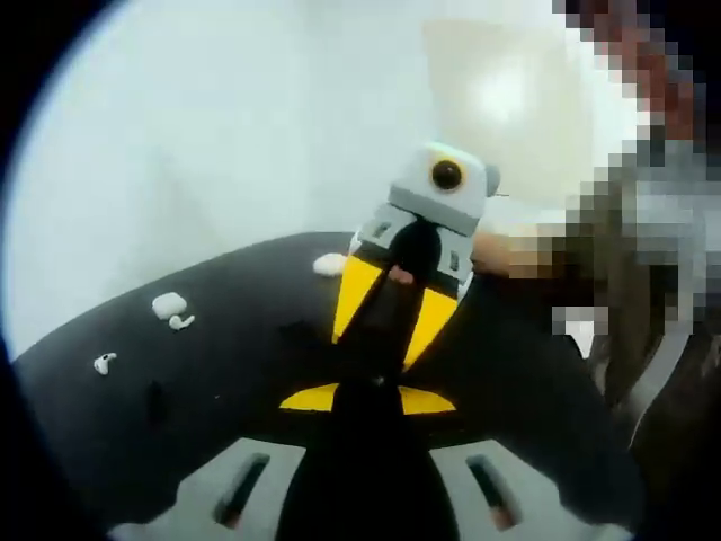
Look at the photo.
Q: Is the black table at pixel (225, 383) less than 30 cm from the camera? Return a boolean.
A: true
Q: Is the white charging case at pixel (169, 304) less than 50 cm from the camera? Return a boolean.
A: true
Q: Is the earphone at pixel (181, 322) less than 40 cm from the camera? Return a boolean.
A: true
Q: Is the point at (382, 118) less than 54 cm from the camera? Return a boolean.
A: false
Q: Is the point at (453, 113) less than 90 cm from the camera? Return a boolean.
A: true
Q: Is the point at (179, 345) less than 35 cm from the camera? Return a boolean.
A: true
